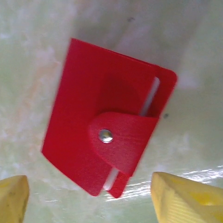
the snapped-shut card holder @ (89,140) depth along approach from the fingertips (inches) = 1.8
